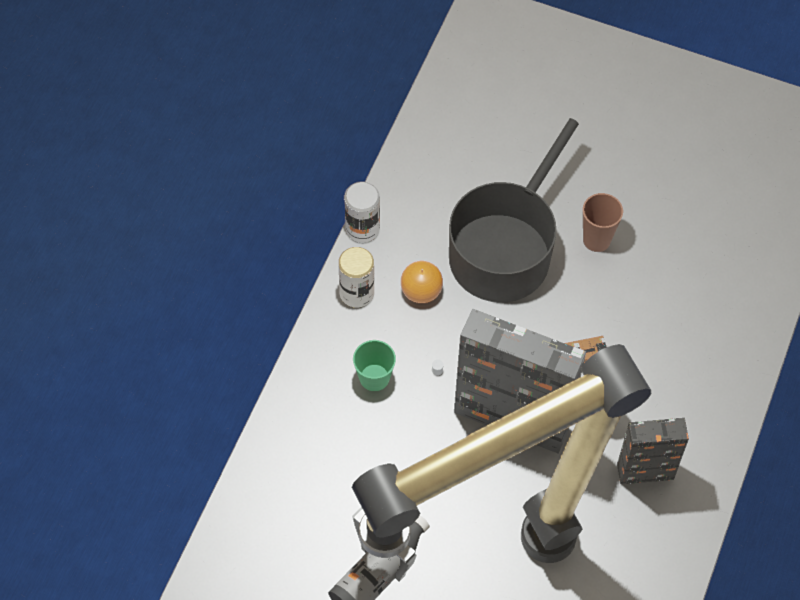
farther target (the cup at (x=374, y=364), the bottle at (x=374, y=571)):
The cup.
the can at (x=356, y=277) range from camera:
11 feet.
lens-to-box at (x=652, y=450) distance:
10 feet.
estimated depth of pixel (x=597, y=341):
11 feet.
pixel (x=512, y=53) camera depth:
12 feet.
measured depth of pixel (x=19, y=336):
14 feet.
range the box at (x=652, y=450) to the can at (x=356, y=277):
2 feet.
measured depth of pixel (x=418, y=264):
11 feet.
